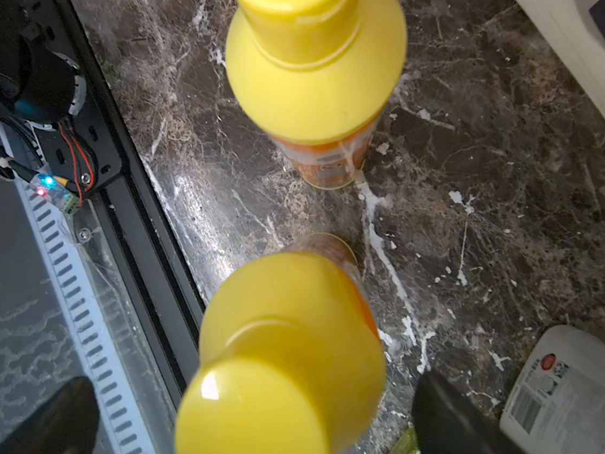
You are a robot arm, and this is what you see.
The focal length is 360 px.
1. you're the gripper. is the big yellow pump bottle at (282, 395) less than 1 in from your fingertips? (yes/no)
no
